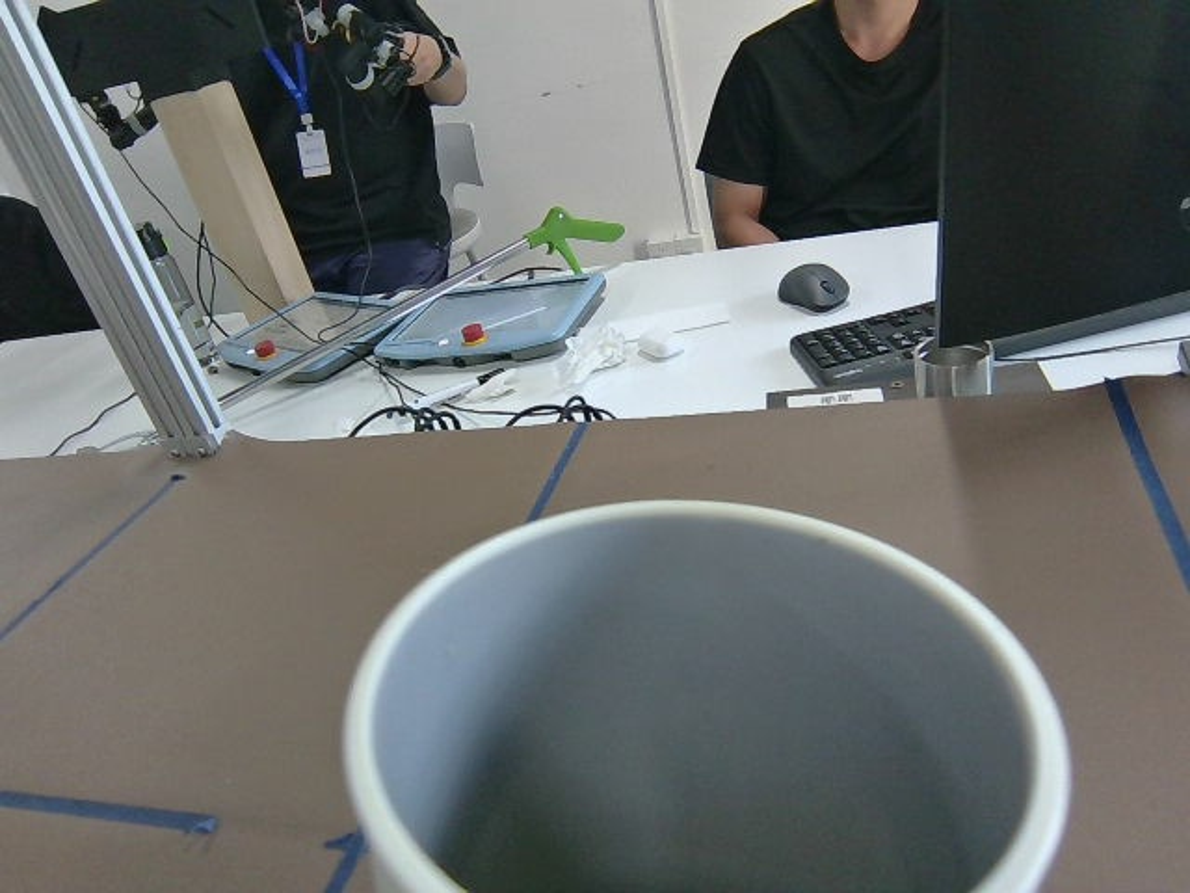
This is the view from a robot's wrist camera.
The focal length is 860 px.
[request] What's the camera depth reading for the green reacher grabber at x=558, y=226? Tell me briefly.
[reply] The green reacher grabber at x=558, y=226 sits about 1315 millimetres away.
